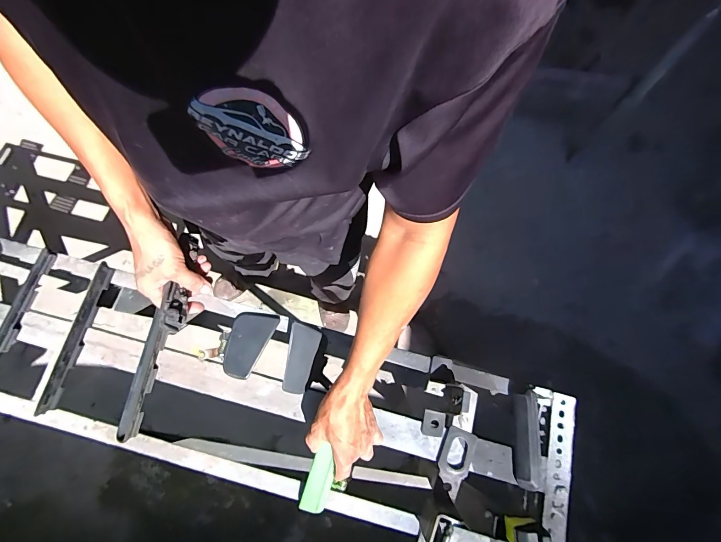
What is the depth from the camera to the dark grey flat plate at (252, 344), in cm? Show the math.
Opposite edges: (265, 313), (228, 376)
Actual size across the view ≈ 12.1 cm
Size in pixels = √((265 - 228)² + (376 - 313)²) = 73 px
Focal length ≈ 350 px
Depth = focal length × actual size / size in pixels = 350 × 12.1 / 73 = 58.0 cm
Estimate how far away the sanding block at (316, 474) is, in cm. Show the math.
Opposite edges: (330, 445), (308, 512)
Actual size across the view ≈ 10.7 cm
Size in pixels = √((330 - 308)² + (512 - 445)²) = 71 px
Depth = focal length × actual size / size in pixels = 350 × 10.7 / 71 = 52.7 cm
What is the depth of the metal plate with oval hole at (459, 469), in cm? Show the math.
Opposite edges: (469, 432), (451, 499)
Actual size across the view ≈ 10.9 cm
Size in pixels = √((469 - 451)² + (499 - 432)²) = 69 px
Depth = focal length × actual size / size in pixels = 350 × 10.9 / 69 = 55.3 cm
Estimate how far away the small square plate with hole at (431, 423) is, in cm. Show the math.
Opposite edges: (436, 411), (431, 436)
Actual size across the view ≈ 4.2 cm
Size in pixels = √((436 - 431)² + (436 - 411)²) = 25 px
Depth = focal length × actual size / size in pixels = 350 × 4.2 / 25 = 58.8 cm
